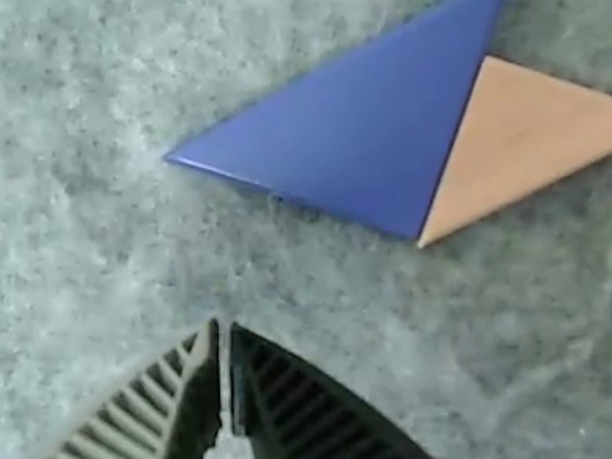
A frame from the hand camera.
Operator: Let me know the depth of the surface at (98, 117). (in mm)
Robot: 119 millimetres.
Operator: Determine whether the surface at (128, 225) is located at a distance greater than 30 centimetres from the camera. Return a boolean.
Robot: False
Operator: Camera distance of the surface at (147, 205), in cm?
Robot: 12.2 centimetres.
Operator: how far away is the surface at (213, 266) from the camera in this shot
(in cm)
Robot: 12.3 centimetres.
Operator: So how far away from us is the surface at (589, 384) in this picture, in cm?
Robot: 12.8 centimetres.
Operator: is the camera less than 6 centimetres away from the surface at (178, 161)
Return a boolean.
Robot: False
